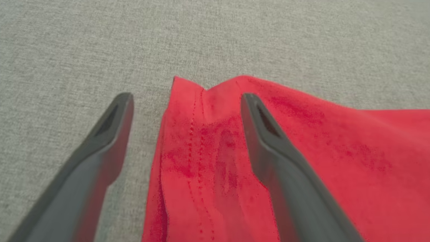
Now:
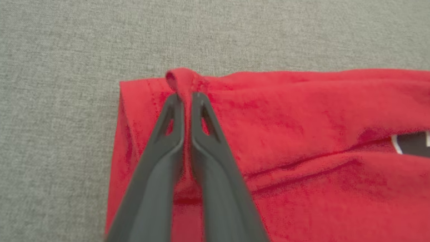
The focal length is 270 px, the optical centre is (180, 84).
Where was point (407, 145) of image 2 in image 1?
out of view
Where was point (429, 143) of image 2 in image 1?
out of view
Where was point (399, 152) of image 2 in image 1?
out of view
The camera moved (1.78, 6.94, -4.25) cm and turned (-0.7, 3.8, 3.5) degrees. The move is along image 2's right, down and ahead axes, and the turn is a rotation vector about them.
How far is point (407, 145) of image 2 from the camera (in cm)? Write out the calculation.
In image 1: out of view, so can't triangulate
Depth ≈ 14.6 cm
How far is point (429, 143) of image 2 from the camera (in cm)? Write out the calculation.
In image 1: out of view, so can't triangulate
Depth ≈ 14.7 cm
